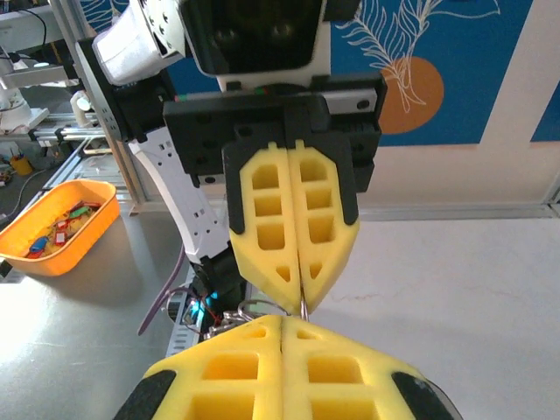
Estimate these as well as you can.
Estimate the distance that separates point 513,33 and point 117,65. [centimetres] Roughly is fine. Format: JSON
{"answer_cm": 65}
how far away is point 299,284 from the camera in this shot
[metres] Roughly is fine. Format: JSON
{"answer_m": 0.13}
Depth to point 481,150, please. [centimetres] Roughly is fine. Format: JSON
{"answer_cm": 76}
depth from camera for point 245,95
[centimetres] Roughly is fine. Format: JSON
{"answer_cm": 16}
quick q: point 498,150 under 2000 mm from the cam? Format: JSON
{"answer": true}
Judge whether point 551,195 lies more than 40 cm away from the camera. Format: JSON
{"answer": true}
